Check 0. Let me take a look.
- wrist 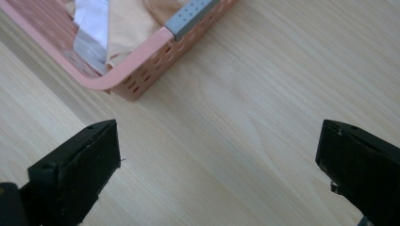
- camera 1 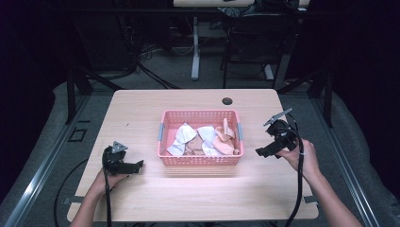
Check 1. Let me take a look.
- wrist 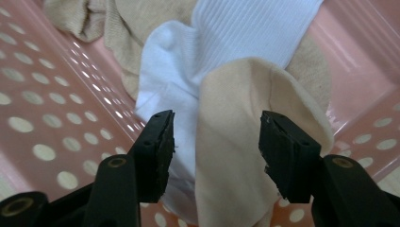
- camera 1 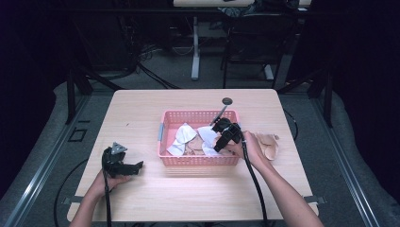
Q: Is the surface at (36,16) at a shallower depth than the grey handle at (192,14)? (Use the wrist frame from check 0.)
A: No
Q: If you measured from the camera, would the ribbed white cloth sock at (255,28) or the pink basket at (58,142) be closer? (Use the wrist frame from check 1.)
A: The pink basket
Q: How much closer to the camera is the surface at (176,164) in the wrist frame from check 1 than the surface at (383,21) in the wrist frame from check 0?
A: 9.9 cm
